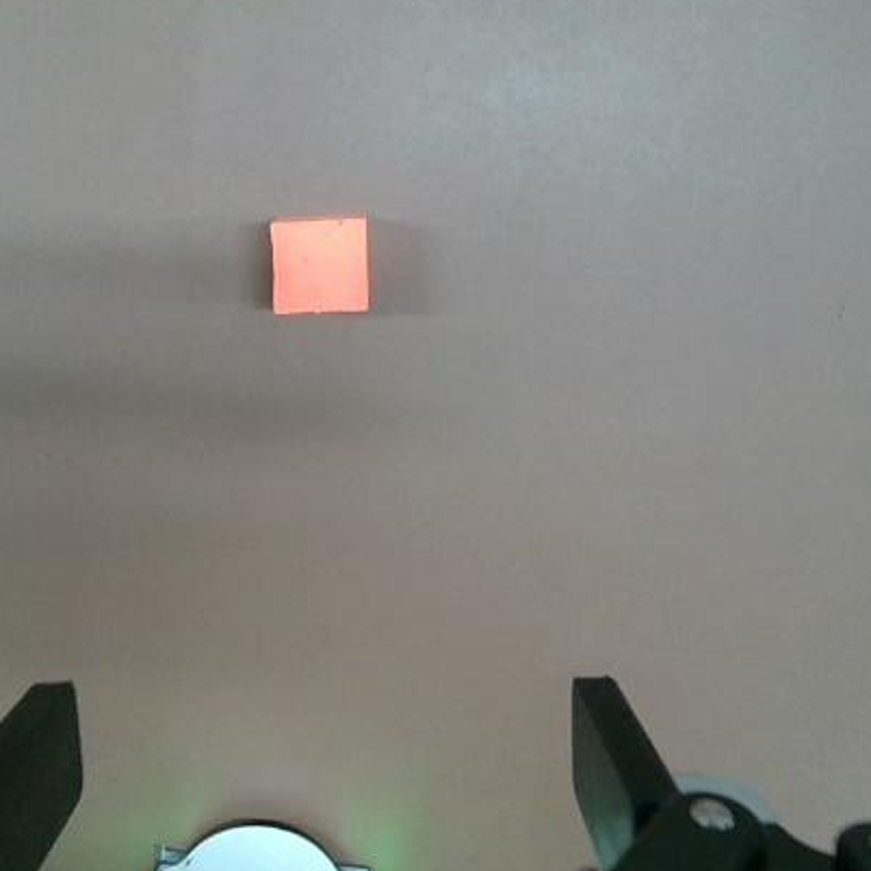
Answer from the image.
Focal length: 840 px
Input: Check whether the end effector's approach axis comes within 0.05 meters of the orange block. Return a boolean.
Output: false
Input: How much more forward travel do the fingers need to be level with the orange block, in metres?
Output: 0.389
